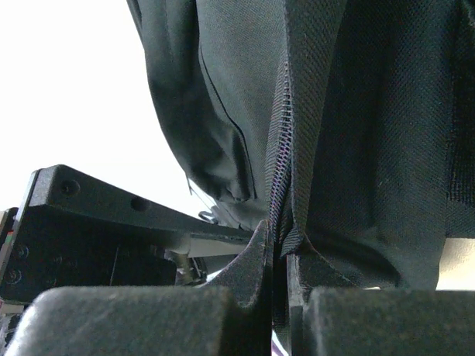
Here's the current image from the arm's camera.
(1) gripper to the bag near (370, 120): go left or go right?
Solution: right
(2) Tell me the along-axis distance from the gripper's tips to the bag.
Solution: about 3.0 cm
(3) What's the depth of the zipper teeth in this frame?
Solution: about 11.3 cm
